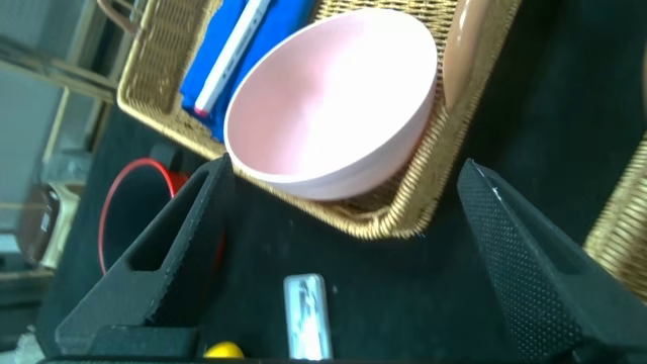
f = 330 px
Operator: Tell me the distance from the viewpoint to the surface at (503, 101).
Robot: approx. 231 millimetres
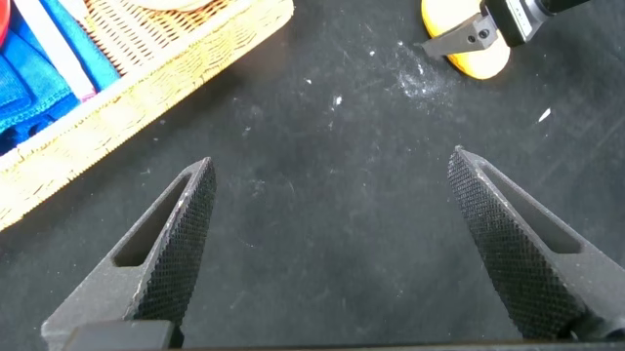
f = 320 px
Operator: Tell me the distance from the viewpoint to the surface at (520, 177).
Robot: approx. 324 millimetres
